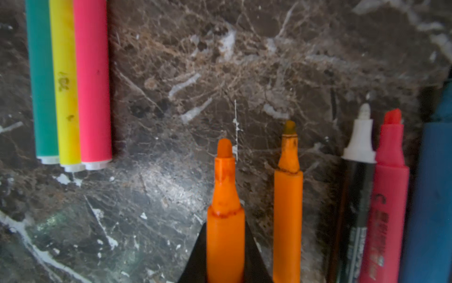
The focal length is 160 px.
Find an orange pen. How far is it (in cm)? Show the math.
Location: (225, 240)
Edge pixels: (207, 210), (243, 211)
Apparent size = sqrt((243 - 207)^2 + (211 - 210)^2) = 36 px
Physical size ≈ 1.5 cm
Distance = focal length * physical size / apparent size = 160 * 1.5 / 36 = 6.7 cm
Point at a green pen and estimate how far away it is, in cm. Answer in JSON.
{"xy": [43, 81], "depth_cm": 9.7}
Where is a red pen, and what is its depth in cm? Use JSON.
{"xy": [388, 202], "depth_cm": 7.9}
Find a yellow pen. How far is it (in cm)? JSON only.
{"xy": [69, 116], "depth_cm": 9.8}
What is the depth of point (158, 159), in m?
0.107
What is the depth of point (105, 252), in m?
0.121
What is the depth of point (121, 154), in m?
0.110
